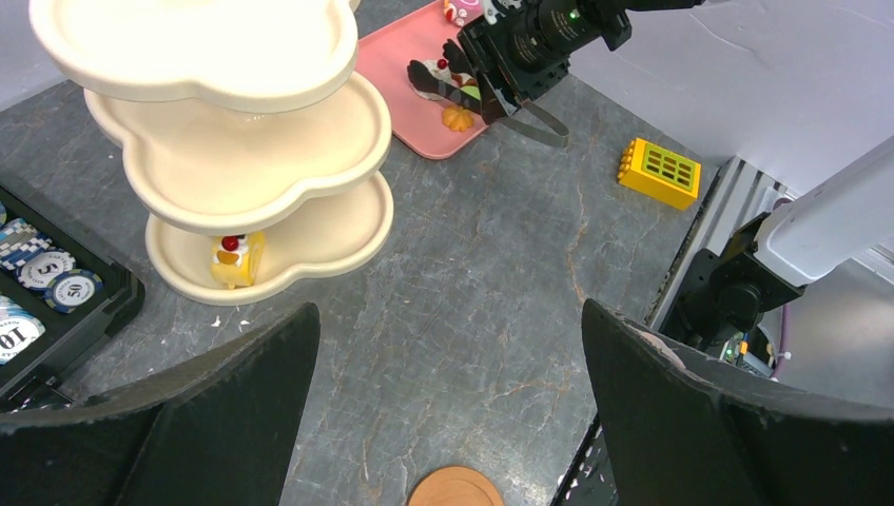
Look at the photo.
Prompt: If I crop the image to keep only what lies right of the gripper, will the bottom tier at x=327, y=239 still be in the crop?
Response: no

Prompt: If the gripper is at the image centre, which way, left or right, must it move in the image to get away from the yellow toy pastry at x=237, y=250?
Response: right

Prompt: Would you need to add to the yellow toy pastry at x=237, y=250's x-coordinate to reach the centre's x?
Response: yes

